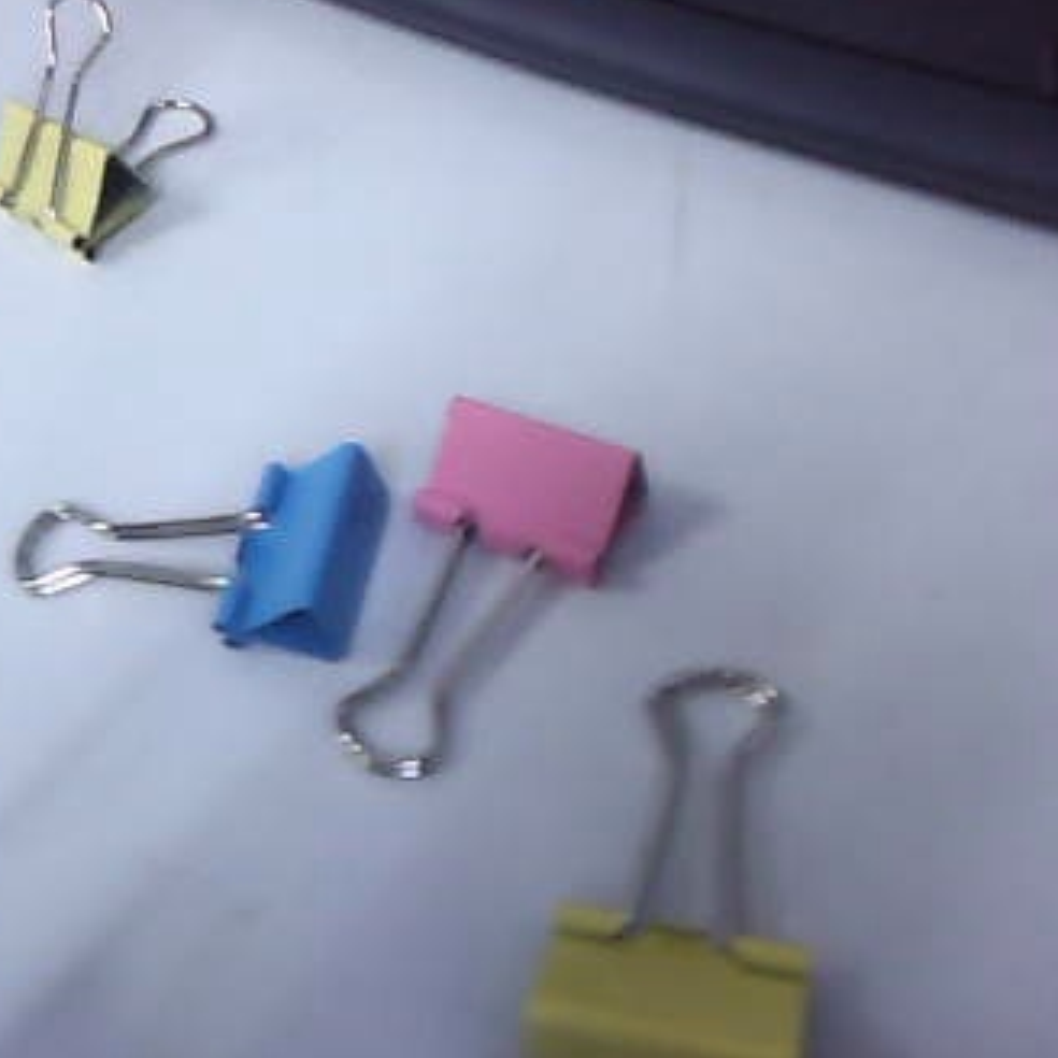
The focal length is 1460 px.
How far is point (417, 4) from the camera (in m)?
0.235
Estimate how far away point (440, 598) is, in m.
0.180
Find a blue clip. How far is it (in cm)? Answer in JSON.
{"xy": [311, 530], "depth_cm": 17.9}
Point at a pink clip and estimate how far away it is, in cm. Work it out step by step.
Location: (540, 488)
Endpoints: (439, 454), (620, 522)
Size in the image = sqrt((620 - 439)^2 + (522 - 454)^2) = 193 px
Real size: about 2.5 cm
Depth = focal length * real size / size in the image = 1460 * 2.5 / 193 = 18.9 cm
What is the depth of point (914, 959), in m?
0.147
